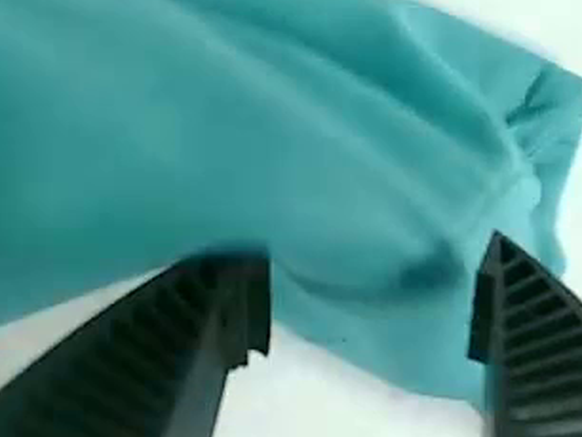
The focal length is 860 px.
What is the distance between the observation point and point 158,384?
10.3 cm

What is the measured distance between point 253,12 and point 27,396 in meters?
0.101

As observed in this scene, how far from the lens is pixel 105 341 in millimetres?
109

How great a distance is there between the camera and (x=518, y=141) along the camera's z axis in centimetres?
18.8

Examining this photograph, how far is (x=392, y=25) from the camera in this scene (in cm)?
17.3

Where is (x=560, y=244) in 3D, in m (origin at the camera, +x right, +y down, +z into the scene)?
(0.065, 0.006, 0.209)

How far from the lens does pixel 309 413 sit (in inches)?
8.31

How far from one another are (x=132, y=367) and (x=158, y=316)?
0.45 inches

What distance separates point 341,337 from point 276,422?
3.0 cm

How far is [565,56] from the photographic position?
0.673 feet

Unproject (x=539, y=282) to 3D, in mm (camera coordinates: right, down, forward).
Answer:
(35, 9, 121)

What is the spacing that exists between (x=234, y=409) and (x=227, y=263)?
89 millimetres

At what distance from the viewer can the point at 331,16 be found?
0.174m

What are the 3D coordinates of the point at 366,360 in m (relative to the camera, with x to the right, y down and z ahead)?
(0.017, 0.033, 0.201)

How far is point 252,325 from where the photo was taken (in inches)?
5.14

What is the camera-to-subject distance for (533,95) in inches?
7.71
